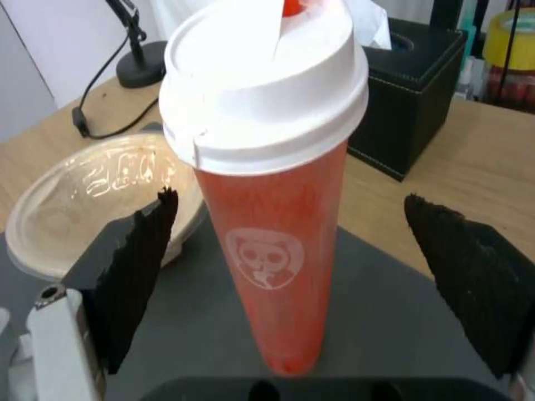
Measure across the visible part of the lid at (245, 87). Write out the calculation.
Real size ≈ 7.7 cm
Edges: (161, 87), (366, 87)
Size in the image = 366 - 161 = 205 px
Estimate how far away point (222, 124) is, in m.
0.088
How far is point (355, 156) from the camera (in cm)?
33.6
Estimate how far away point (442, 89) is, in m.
0.291
